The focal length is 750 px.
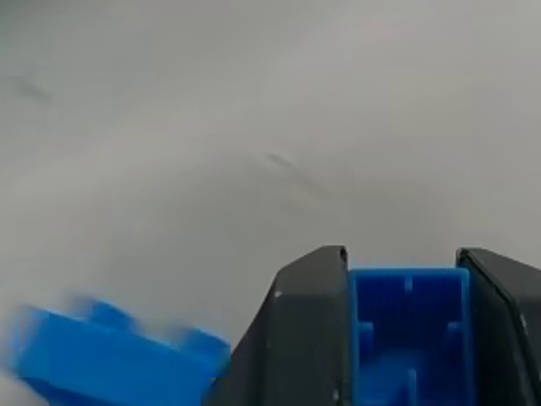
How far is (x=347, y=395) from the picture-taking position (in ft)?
0.216

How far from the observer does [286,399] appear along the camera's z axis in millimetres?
66

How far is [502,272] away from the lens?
0.086 meters

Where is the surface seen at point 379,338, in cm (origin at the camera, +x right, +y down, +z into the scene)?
(1.4, 1.7, 9.2)

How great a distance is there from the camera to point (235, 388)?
0.069 metres

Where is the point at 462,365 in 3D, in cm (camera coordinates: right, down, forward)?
(2.3, 1.9, 8.6)

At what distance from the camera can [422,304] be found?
3.55 inches

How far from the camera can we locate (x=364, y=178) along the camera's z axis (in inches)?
5.18

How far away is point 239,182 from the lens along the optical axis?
13.6 cm

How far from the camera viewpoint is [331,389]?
0.217ft

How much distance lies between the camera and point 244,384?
0.069m
